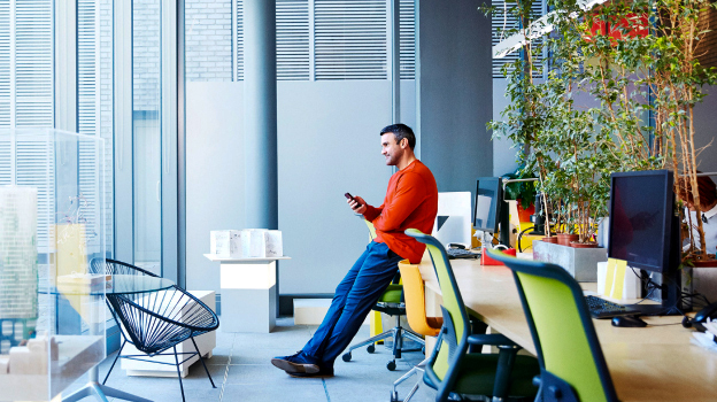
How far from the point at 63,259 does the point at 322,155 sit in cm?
443

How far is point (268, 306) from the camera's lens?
5336 mm

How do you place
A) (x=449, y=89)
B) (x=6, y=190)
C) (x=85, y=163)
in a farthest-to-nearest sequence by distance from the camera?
(x=449, y=89) → (x=85, y=163) → (x=6, y=190)

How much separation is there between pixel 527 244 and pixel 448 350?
2.36 m

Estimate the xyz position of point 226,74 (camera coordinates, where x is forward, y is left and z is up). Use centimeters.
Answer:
(629, 145, 140)

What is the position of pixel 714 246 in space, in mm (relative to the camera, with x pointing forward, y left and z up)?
(3596, -2238, -286)

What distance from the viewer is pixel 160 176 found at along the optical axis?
19.0 feet

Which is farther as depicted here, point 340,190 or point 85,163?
point 340,190

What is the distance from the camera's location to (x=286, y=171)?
6.36 meters

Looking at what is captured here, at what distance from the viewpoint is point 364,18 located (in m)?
6.57

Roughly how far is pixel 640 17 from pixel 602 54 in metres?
0.23

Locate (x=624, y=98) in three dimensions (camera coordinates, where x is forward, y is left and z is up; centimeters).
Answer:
(293, -136, 53)

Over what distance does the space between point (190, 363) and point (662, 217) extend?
315cm

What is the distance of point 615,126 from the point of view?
2.70 metres

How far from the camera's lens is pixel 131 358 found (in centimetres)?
364

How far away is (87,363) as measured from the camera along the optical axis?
221cm

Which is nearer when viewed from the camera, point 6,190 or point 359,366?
point 6,190

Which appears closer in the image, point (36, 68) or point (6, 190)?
point (6, 190)

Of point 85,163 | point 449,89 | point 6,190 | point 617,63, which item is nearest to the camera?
point 6,190

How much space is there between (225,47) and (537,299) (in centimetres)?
564

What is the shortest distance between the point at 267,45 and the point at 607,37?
3.78 m

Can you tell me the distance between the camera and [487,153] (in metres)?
6.13

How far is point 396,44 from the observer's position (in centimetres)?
650
